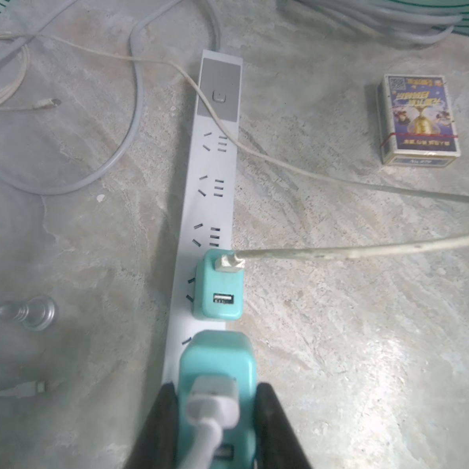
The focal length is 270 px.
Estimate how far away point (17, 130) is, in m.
0.300
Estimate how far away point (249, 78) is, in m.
0.303
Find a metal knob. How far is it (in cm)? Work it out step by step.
Location: (36, 312)
Endpoints: (25, 301), (31, 330)
Size in pixels = √((31 − 25)² + (330 − 301)²) = 30 px
Physical size ≈ 2.5 cm
Distance from the camera = focal length × physical size ÷ size in pixels = 270 × 2.5 ÷ 30 = 22.5 cm
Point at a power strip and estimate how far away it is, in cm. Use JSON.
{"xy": [210, 178], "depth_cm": 23.5}
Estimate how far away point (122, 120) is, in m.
0.296
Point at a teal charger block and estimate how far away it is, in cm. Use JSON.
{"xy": [218, 297], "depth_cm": 15.9}
